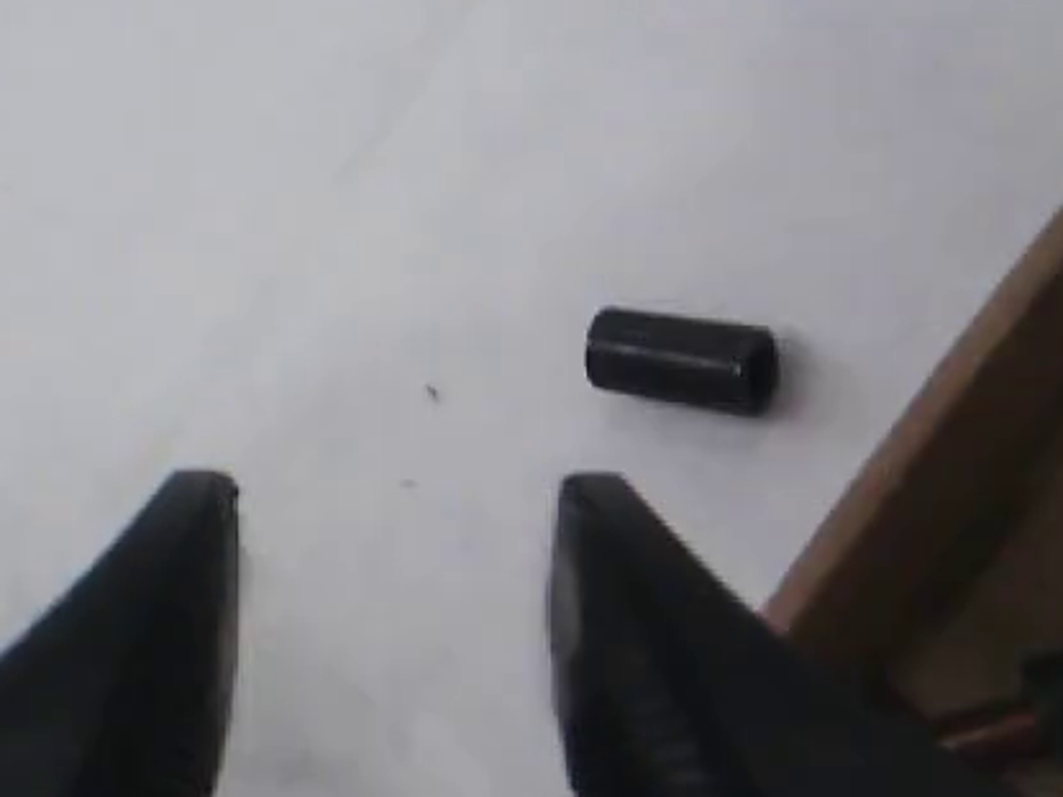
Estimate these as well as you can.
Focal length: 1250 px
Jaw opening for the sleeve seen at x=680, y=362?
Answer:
It's about 1.7 centimetres across.
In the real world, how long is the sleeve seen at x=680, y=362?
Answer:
It's about 3.8 centimetres long.
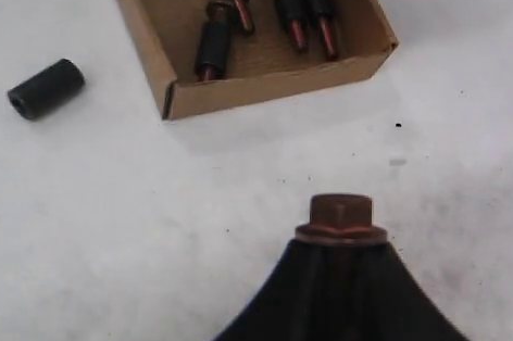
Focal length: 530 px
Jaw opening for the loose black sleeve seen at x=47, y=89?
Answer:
It's about 2.1 centimetres across.
